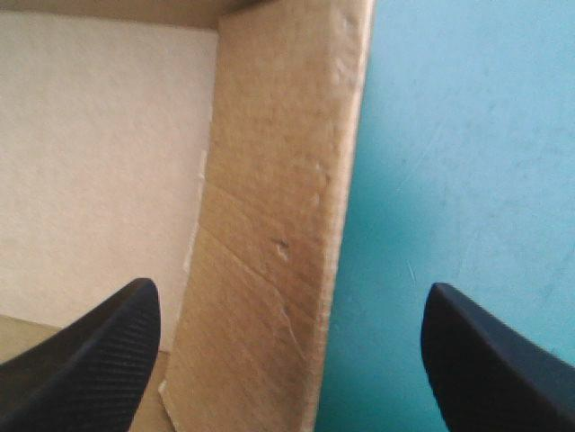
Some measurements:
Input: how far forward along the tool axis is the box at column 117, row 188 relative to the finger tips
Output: Around 4.9 inches
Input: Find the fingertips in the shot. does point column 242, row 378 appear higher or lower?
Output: Lower
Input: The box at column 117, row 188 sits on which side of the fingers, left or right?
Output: Left
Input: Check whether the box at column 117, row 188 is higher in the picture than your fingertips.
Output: Yes
